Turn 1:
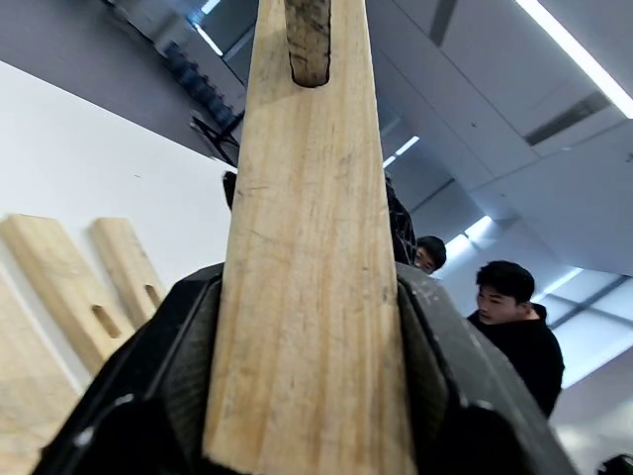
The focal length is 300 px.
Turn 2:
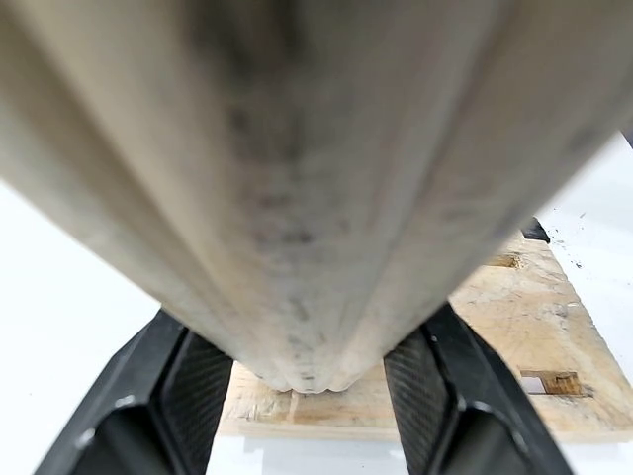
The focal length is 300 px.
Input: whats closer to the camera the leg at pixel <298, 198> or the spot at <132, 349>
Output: The leg at pixel <298, 198>
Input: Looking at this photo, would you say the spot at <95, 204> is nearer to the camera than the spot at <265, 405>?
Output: Yes
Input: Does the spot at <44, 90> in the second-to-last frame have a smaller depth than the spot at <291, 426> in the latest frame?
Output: No
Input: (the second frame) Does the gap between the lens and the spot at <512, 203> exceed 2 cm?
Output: Yes
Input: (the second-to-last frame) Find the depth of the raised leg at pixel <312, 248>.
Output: 8 cm
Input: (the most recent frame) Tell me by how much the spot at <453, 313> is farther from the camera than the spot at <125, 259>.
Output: 2 cm
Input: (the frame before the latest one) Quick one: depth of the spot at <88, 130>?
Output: 44 cm
